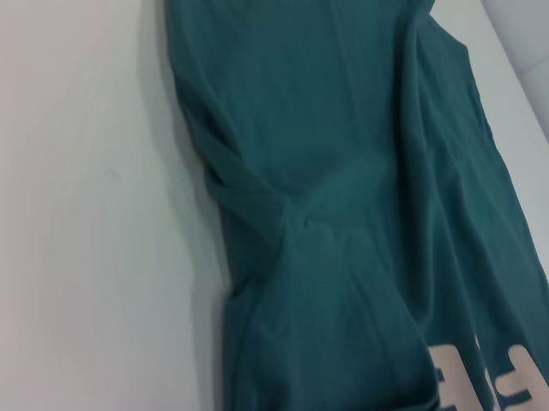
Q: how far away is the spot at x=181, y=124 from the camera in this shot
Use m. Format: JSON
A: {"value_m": 0.24}
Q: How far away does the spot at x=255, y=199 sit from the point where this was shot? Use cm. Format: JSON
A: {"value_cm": 22}
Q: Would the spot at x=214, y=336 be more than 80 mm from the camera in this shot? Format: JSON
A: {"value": true}
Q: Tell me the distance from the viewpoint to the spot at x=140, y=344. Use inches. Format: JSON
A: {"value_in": 7}
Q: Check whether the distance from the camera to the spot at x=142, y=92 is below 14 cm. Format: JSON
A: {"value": false}
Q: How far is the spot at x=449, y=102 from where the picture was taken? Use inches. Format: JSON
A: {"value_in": 21}
